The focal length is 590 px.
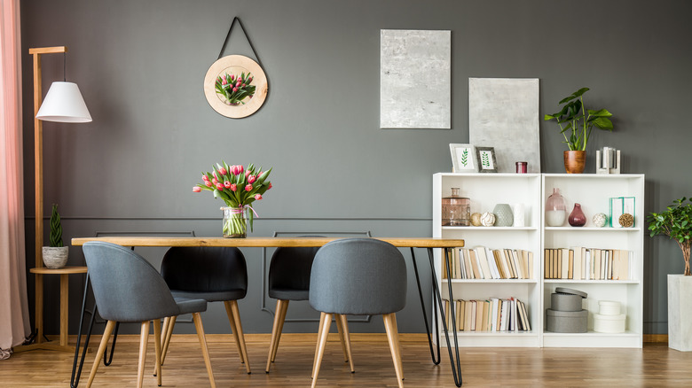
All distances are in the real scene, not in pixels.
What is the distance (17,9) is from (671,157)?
4996 mm

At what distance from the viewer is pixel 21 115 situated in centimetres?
425

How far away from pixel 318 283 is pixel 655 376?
6.98 feet

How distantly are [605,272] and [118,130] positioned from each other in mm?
3769

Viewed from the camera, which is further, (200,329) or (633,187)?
(633,187)

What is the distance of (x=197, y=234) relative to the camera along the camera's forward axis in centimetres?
441

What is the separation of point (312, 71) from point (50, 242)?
2250mm

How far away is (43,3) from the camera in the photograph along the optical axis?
14.4 feet

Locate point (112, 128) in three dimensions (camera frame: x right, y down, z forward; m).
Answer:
(-1.74, -0.49, 4.42)

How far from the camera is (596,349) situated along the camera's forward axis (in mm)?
4246

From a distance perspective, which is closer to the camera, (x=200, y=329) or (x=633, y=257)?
(x=200, y=329)

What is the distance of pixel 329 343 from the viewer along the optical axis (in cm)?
432

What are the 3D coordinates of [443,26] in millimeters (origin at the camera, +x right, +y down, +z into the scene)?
(746, -1291, 4551)

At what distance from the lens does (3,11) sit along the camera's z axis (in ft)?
13.1

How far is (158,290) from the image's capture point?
110 inches

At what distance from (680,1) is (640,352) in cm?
273

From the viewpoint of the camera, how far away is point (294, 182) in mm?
4465

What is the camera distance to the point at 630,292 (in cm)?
451

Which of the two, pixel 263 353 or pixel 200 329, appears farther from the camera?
pixel 263 353

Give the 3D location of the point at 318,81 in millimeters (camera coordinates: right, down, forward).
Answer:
(-206, -853, 4508)

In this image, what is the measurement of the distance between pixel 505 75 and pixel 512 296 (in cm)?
170
